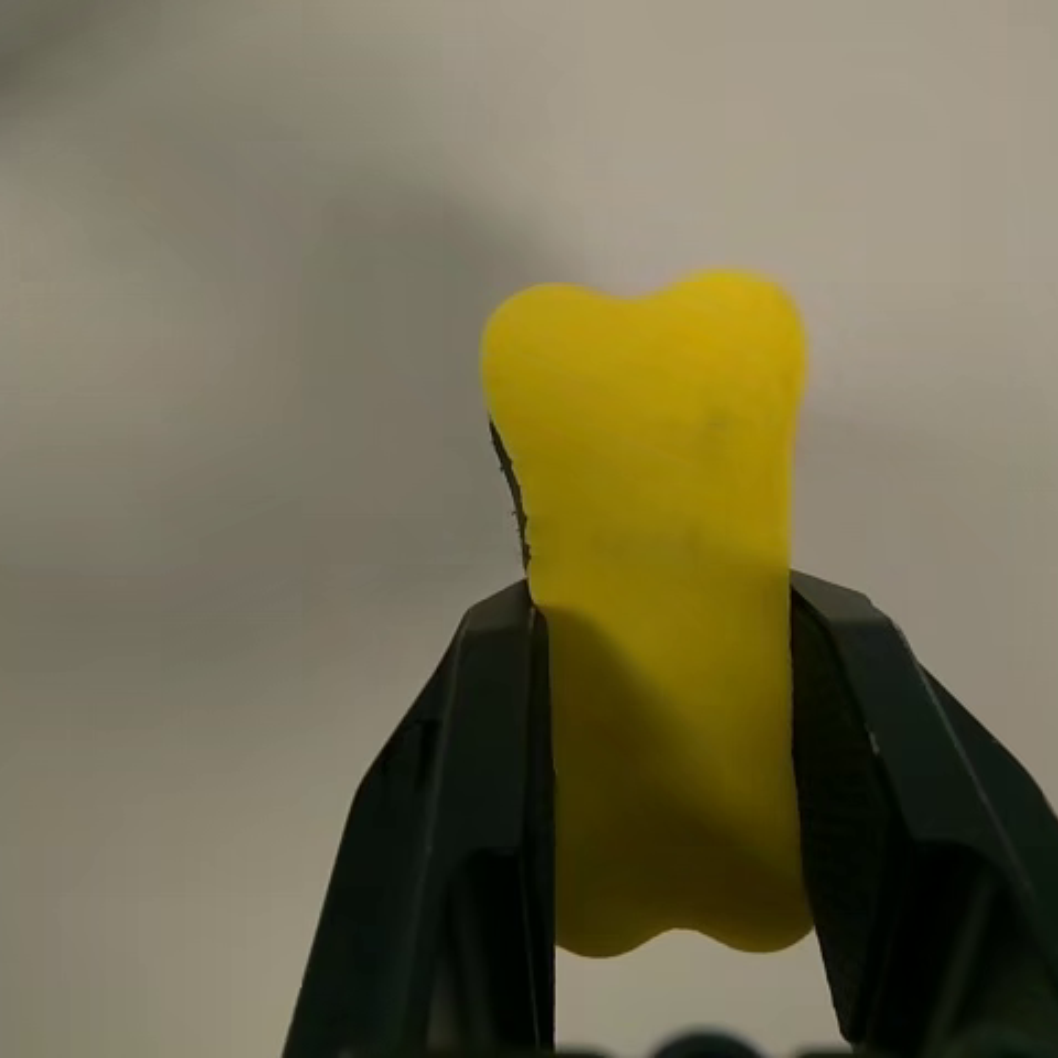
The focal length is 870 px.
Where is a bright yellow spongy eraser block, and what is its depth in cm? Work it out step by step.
Pixel: (644, 413)
Edge pixels: (641, 298), (660, 930)
Apparent size = √((660 - 641)² + (930 - 298)²) = 632 px
True size ≈ 6.6 cm
Depth = focal length · true size / apparent size = 870 · 6.6 / 632 = 9.1 cm
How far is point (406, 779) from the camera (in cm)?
6.9
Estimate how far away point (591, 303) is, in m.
0.091
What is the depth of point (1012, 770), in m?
0.068
